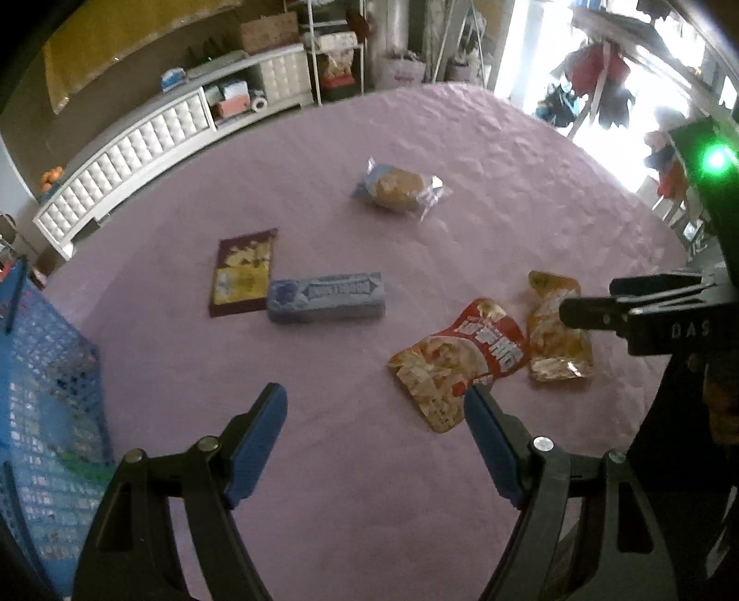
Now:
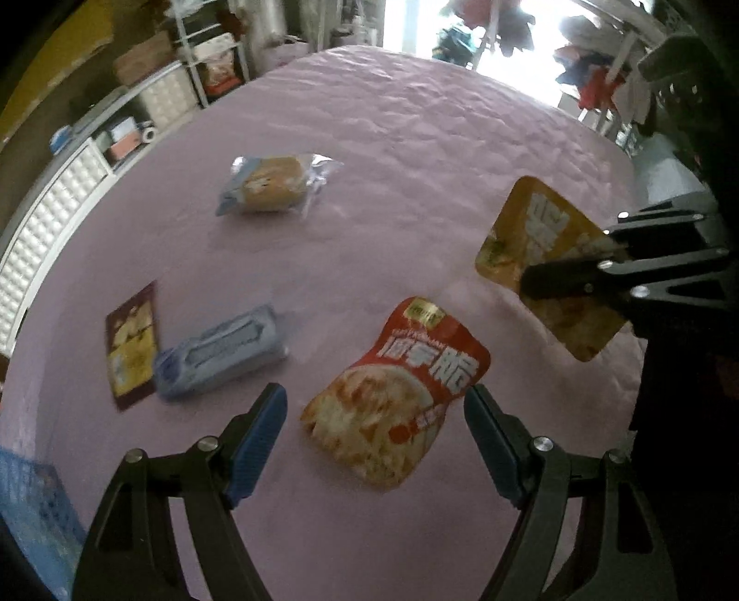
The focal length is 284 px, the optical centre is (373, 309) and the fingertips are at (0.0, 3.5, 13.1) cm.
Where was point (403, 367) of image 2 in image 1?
[472, 341]
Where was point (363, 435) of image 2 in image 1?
[434, 383]
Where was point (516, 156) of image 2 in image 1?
[585, 224]
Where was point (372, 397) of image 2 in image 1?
[447, 356]
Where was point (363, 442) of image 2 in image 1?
[433, 388]
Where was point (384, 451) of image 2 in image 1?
[445, 399]
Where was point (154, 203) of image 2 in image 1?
[283, 168]
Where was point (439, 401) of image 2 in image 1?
[492, 372]
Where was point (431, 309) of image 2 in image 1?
[497, 309]
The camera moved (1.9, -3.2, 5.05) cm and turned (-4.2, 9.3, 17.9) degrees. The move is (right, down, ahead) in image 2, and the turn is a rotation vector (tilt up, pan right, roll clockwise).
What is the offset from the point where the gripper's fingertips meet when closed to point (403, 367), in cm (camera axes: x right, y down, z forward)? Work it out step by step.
In image 1: (472, 341)
Lens distortion: small
Without the rotation = (472, 341) rotated by (4.2, -9.3, -17.9) degrees = (425, 296)
Parallax in y = 296 - 367 = -71 px
Pixels from centre = 296 - 309 = -13 px
Depth = (focal length * move down - pixels from centre * move ahead) / parallax = (284 * (-3.2) - (-13) * 5.05) / (-71) = (-908.8 - (-65.65)) / (-71) = -843.15 / (-71) = 11.9 cm
Right of the camera = (x - centre x) * depth / focal length = (403 - 373) * 11.9 / 284 = 1.3 cm
Down from the camera = (y - centre y) * depth / focal length = (367 - 309) * 11.9 / 284 = 2.4 cm
From the fingertips = (right, down, depth) - fingertips = (1.3, 2.4, 11.9) - (0.0, 3.5, 13.1) = (1.3, -1.1, -1.2) cm
If I closed now, would that point be between the fingertips? maybe
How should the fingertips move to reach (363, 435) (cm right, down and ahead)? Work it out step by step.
In image 1: (434, 383)
Lens distortion: too large to triangulate
Depth: about 11.4 cm
Right of the camera: about -0.4 cm
Down from the camera: about 5.5 cm
From the fingertips = (right, down, depth) - fingertips = (-0.4, 5.5, 11.4) - (0.0, 3.5, 13.1) = (-0.4, 2.0, -1.7) cm
If I closed now, would that point be between the fingertips? maybe
